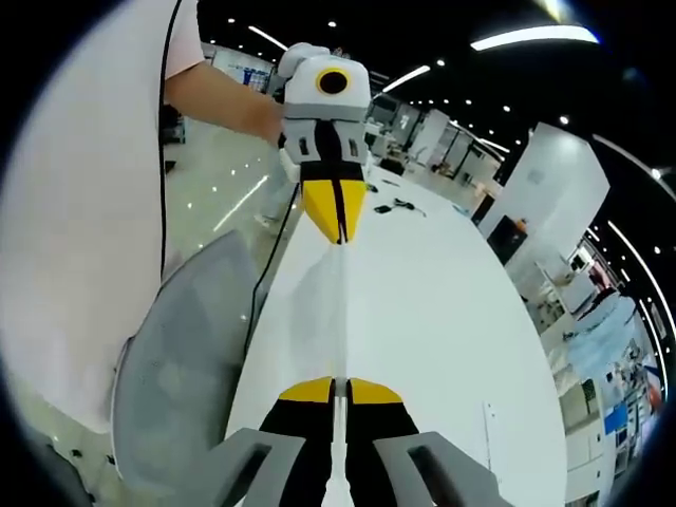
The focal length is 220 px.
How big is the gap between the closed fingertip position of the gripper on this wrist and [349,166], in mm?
138

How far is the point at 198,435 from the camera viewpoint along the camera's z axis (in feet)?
0.662

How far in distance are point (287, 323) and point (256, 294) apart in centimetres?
9.0

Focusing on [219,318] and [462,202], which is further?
[462,202]

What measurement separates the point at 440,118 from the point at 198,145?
6.007m

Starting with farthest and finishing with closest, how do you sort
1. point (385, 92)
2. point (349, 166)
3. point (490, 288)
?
1. point (385, 92)
2. point (490, 288)
3. point (349, 166)

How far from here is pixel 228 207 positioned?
226.6cm

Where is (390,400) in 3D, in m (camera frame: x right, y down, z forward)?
(0.022, 0.054, 0.081)

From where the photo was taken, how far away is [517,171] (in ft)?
7.421

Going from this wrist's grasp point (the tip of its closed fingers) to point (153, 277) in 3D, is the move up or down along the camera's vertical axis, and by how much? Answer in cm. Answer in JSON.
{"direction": "up", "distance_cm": 4.8}

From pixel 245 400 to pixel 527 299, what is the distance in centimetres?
340.5

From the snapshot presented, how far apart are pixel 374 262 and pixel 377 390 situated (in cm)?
59.0

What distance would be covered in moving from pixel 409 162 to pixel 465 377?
20.530 feet

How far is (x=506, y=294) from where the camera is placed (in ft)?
2.875

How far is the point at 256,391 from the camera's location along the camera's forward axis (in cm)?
31.2

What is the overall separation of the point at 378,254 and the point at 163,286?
60.5cm

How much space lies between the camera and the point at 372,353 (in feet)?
1.453

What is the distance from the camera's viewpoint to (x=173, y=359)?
8.84 inches

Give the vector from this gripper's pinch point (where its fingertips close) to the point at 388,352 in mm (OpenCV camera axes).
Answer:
(97, 121, 330)

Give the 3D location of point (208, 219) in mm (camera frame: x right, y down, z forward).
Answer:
(-1369, -551, 2020)

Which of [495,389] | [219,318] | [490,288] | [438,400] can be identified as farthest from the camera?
[490,288]

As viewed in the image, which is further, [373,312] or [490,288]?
[490,288]

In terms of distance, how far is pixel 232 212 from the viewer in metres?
2.216

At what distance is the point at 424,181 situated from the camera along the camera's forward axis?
15.321 feet

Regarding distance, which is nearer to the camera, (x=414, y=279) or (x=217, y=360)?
(x=217, y=360)

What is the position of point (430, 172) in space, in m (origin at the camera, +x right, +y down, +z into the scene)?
(2.605, -2.808, 5.517)

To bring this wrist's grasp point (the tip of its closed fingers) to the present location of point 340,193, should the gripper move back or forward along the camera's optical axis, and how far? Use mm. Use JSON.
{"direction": "forward", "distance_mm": 22}
